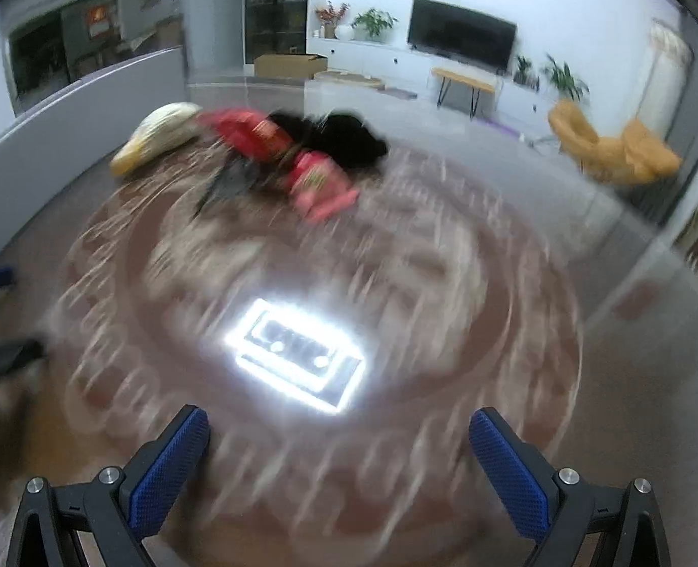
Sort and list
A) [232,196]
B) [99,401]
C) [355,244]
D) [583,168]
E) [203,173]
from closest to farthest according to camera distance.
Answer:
[99,401], [355,244], [232,196], [203,173], [583,168]

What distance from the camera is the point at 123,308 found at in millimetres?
138

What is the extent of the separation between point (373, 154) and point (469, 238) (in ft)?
0.329

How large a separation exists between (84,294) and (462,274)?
234 millimetres

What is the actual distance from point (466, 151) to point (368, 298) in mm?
246

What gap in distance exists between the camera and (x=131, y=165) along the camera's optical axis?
0.706 feet

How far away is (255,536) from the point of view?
0.266 feet

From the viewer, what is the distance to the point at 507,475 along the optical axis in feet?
0.239

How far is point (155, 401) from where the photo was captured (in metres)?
0.110

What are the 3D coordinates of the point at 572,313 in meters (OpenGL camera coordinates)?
(0.151, -0.015, -0.169)

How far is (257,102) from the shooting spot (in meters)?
0.362

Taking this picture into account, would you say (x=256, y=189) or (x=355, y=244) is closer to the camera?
(x=355, y=244)

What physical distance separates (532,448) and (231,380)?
4.69 inches

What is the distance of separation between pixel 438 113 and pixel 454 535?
1.545 feet

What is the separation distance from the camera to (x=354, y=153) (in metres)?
0.233

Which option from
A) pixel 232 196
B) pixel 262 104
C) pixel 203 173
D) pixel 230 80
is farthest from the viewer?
pixel 230 80

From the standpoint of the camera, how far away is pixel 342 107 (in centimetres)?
35.9

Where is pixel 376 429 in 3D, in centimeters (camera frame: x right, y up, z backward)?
(1.2, -5.8, -11.5)

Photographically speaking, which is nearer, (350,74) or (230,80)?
(230,80)

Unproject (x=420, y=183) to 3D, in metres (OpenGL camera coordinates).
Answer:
(0.058, 0.083, -0.240)

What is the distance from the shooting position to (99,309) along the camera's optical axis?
0.135 m

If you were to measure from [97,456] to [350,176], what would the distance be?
0.244 m

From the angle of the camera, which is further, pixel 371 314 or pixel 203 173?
pixel 203 173
